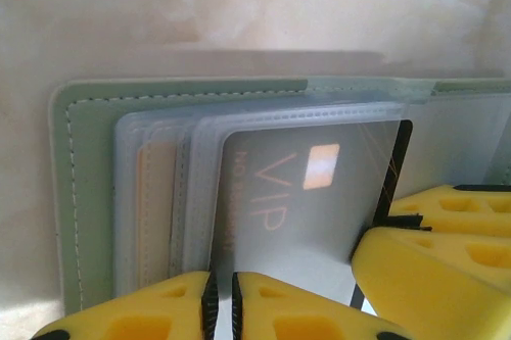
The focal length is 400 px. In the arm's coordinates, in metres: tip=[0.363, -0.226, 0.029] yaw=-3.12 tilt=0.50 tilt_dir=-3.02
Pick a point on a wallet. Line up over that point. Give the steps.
Wallet: at (88, 191)
Going straight down, the gripper lands at: (215, 280)
Error right in the image ≈ -0.024 m
Error up in the image ≈ 0.028 m
Image right, in the arm's axes = (cos(yaw), sin(yaw)) = (cos(-3.12), sin(-3.12)) = (-1.000, -0.022)
Image up, in the arm's axes = (-sin(yaw), cos(yaw)) = (0.022, -1.000)
Move = error right · image right + error up · image up = -0.024 · (-1.000, -0.022) + 0.028 · (0.022, -1.000) = (0.025, -0.027) m
Goal = tip + move = (0.363, -0.226) + (0.025, -0.027) = (0.388, -0.253) m
Distance to move = √(0.025² + (-0.027)²) = 0.037 m
Lined up before moving (within 0.02 m)? 0.037 ≥ 0.02, so no
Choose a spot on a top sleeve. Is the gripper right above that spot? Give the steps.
Top sleeve: at (202, 202)
Going straight down, the gripper lands at: (215, 280)
Error right in the image ≈ -0.004 m
Error up in the image ≈ 0.023 m
Image right, in the arm's axes = (cos(yaw), sin(yaw)) = (cos(-3.12), sin(-3.12)) = (-1.000, -0.022)
Image up, in the arm's axes = (-sin(yaw), cos(yaw)) = (0.022, -1.000)
Move = error right · image right + error up · image up = -0.004 · (-1.000, -0.022) + 0.023 · (0.022, -1.000) = (0.005, -0.023) m
Goal = tip + move = (0.363, -0.226) + (0.005, -0.023) = (0.368, -0.249) m
Distance to move = √(0.005² + (-0.023)²) = 0.024 m
Lined up (within 0.02 m)? 0.024 ≥ 0.02, so no
